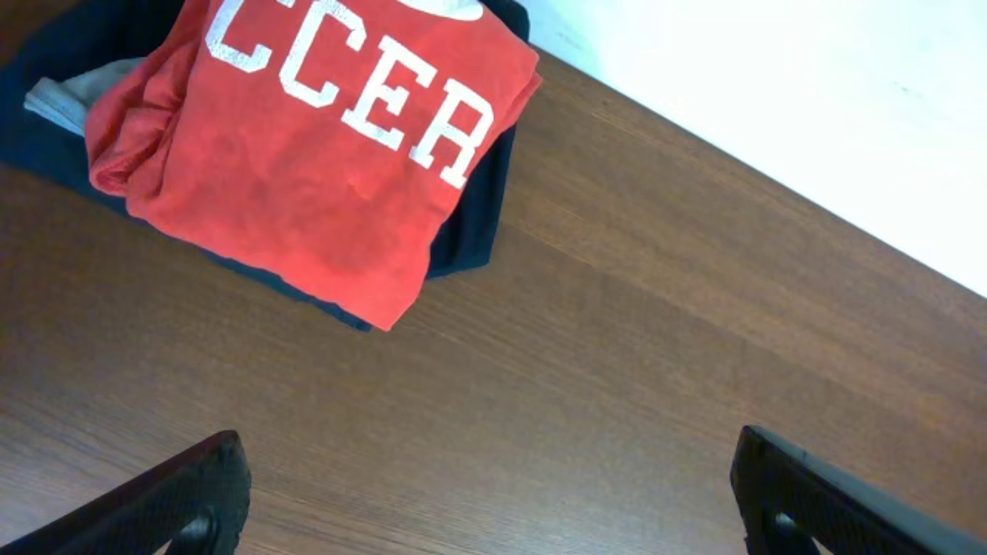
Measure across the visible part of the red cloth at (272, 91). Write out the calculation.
True span ≈ 17.6 cm
Opposite edges: (171, 33), (457, 198)
Apparent span = √((457 - 171)² + (198 - 33)²) = 330 px
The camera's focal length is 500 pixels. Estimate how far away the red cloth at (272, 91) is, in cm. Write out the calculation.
Depth = focal length · true span / apparent span = 500 · 17.6 / 330 = 26.7 cm
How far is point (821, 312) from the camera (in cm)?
46.5
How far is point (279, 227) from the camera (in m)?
0.262
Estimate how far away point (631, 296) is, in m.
0.422
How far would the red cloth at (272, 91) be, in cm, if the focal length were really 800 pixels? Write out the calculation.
Depth = focal length · true span / apparent span = 800 · 17.6 / 330 = 42.7 cm
